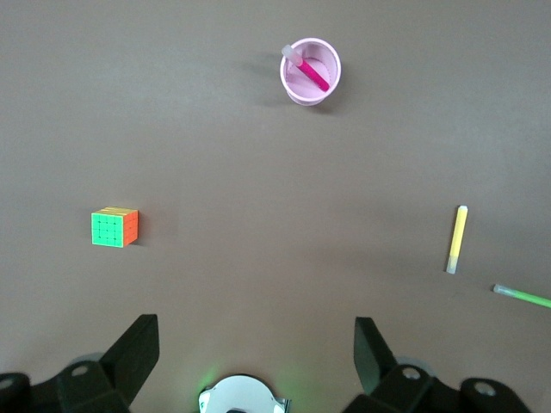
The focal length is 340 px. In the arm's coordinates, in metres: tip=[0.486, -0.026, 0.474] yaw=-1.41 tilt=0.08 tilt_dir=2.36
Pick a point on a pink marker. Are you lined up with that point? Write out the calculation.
Pink marker: pixel (287, 51)
Where the gripper would land: (289, 208)
Offset right in the picture ≈ 0.005 m
Offset up in the picture ≈ 0.245 m
Picture right, in the arm's axes = (cos(yaw), sin(yaw)) = (cos(-1.41), sin(-1.41)) = (0.160, -0.987)
Picture up, in the arm's axes = (-sin(yaw), cos(yaw)) = (0.987, 0.160)
Move = offset right × picture right + offset up × picture up = 0.005 × (0.160, -0.987) + 0.245 × (0.987, 0.160) = (0.243, 0.034) m
Target = tip + move = (0.486, -0.026) + (0.243, 0.034) = (0.729, 0.008) m
Distance to move = √(0.243² + 0.034²) = 0.245 m
Lined up (within 0.02 m)? 0.245 ≥ 0.02, so no
